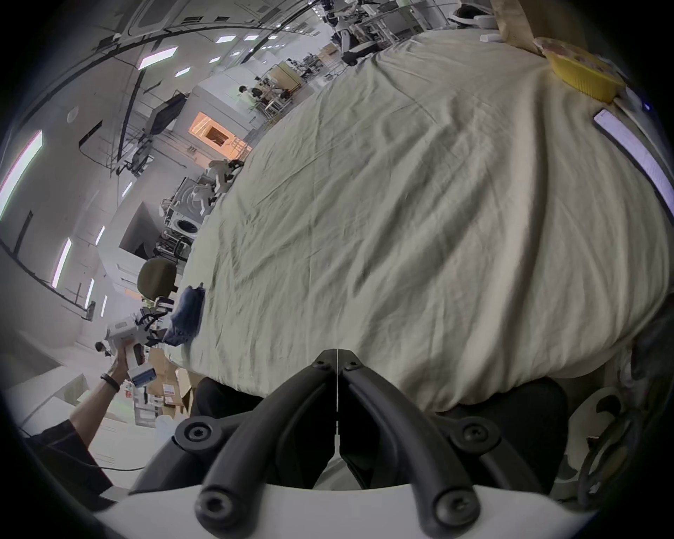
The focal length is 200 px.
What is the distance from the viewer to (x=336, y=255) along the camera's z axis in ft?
0.67

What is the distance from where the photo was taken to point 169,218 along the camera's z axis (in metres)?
2.06

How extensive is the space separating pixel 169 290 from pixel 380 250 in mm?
1914

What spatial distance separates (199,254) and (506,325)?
93.1cm

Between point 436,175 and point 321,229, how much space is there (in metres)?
0.14

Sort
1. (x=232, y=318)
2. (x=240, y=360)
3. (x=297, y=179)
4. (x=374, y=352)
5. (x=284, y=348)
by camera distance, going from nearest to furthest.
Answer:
(x=374, y=352) < (x=284, y=348) < (x=240, y=360) < (x=232, y=318) < (x=297, y=179)

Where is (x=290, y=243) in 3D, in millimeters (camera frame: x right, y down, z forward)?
(-64, -37, 269)

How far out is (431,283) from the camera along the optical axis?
134 millimetres

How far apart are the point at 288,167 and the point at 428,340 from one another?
16.73 inches

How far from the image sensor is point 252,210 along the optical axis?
1.431ft

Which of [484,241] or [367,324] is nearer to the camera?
[484,241]

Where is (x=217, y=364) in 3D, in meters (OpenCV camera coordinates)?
(-0.213, 0.168, 0.289)

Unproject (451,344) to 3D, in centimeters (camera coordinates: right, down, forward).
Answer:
(7.4, 4.8, 11.0)

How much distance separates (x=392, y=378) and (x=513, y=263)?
115 millimetres

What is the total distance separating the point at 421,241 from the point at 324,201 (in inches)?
5.87

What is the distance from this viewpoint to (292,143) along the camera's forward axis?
464 mm

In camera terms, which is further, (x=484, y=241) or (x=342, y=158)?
(x=342, y=158)

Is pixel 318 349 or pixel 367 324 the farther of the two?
pixel 318 349

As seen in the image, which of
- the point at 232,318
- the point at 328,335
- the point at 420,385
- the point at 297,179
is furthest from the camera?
the point at 297,179

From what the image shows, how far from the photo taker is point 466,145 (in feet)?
0.49

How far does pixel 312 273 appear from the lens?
0.22m

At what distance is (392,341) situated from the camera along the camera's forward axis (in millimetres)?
137

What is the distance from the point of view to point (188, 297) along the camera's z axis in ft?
1.41
